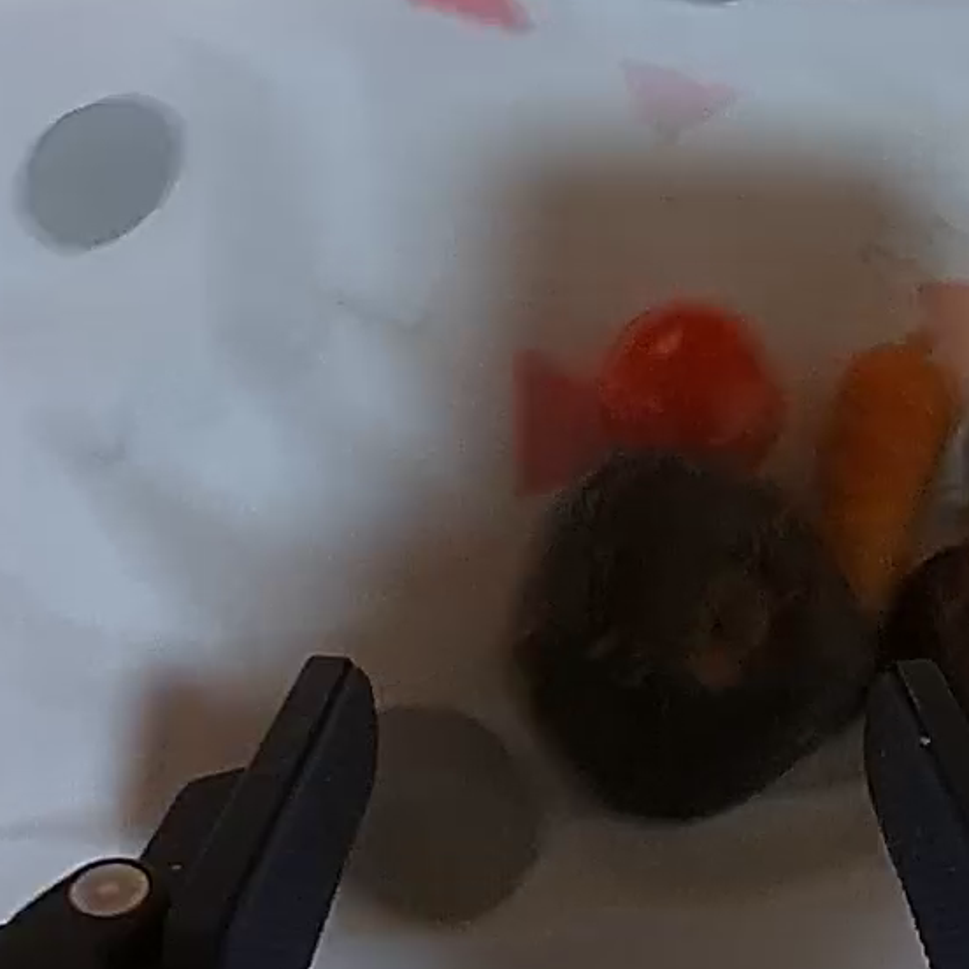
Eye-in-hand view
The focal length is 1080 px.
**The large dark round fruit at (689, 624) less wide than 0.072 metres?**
yes

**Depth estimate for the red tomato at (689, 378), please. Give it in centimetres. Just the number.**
15.2

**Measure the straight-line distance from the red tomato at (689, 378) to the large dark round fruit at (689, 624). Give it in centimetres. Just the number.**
3.9

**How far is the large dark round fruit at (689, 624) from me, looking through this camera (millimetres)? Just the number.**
128

